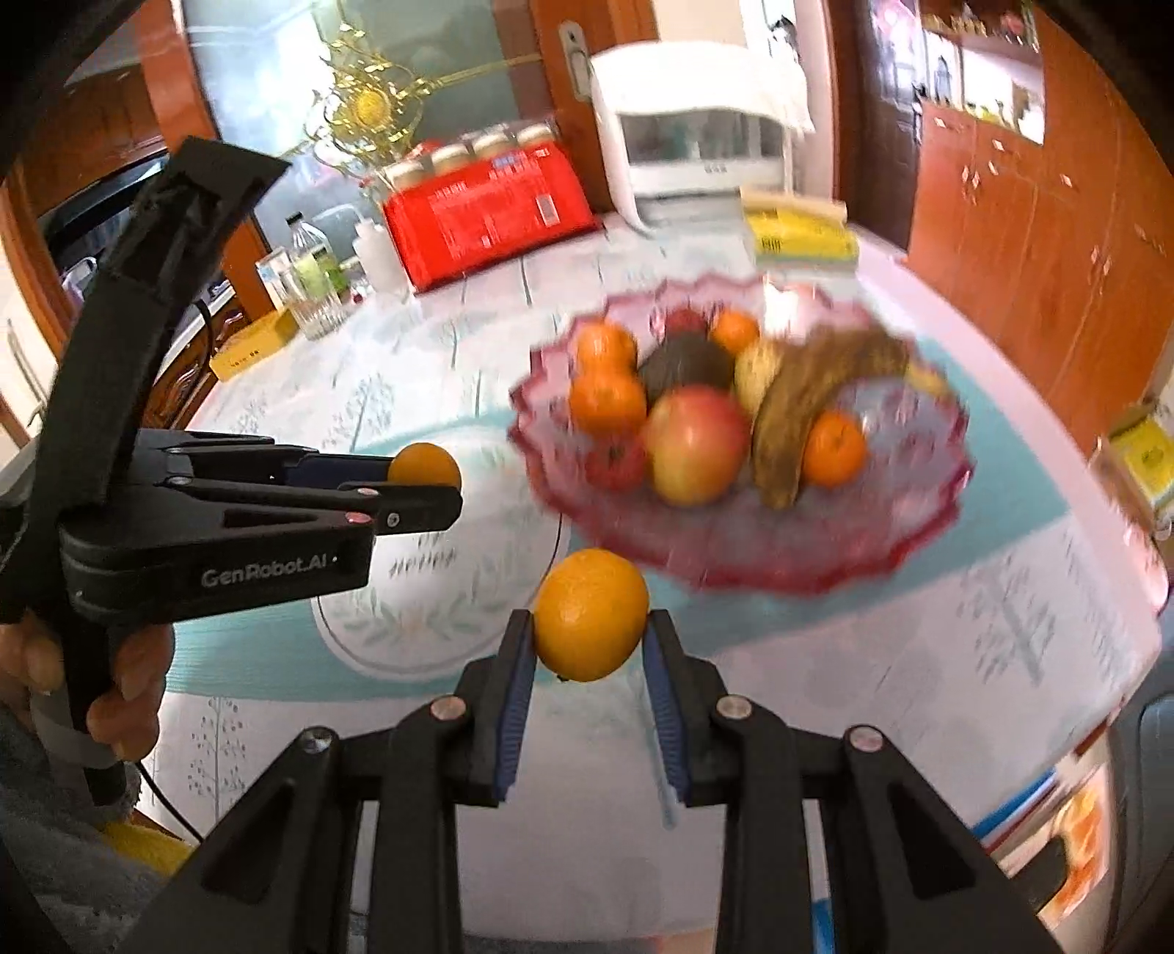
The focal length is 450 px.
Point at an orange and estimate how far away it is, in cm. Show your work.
Position in the image: (593, 601)
Edges: (563, 677), (614, 554)
Size in the image = sqrt((614 - 563)^2 + (677 - 554)^2) = 133 px
True size ≈ 3.6 cm
Distance from the camera = focal length * true size / size in the image = 450 * 3.6 / 133 = 12.2 cm
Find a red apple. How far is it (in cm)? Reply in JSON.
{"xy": [695, 432], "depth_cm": 22.9}
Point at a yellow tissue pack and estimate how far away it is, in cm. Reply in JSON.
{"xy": [271, 332], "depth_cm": 57.8}
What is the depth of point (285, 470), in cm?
14.4
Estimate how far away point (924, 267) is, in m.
1.457
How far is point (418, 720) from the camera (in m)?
0.074
